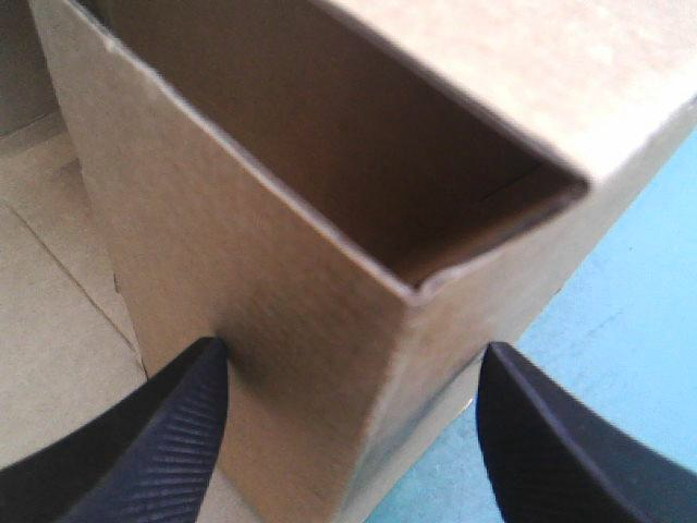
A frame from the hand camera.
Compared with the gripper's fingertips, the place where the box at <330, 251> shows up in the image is higher.
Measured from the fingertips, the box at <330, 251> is 2.4 inches away.
